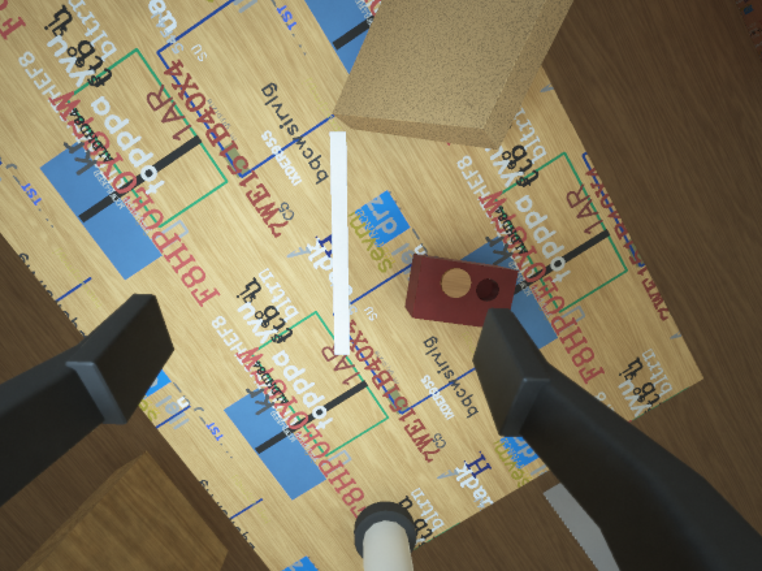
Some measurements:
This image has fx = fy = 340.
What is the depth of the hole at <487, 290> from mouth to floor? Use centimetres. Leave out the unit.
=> 2
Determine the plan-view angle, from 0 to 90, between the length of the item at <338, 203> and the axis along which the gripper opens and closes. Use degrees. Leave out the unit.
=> 87
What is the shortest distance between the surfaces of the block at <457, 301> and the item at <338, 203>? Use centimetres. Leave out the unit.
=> 8
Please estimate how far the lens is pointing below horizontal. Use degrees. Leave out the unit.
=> 80
